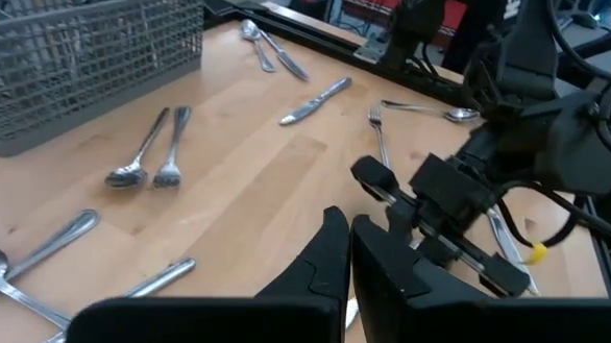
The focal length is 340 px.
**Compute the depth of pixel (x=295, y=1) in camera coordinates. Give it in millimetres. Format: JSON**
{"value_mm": 2473}

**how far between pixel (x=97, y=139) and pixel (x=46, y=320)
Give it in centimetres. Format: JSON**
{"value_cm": 21.7}

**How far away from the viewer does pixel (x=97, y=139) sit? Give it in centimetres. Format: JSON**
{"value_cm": 40.2}

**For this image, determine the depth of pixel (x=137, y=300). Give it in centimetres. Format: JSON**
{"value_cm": 3.6}

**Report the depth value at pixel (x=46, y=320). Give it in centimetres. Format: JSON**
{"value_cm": 25.3}

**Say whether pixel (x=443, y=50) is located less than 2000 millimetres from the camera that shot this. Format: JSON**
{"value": true}

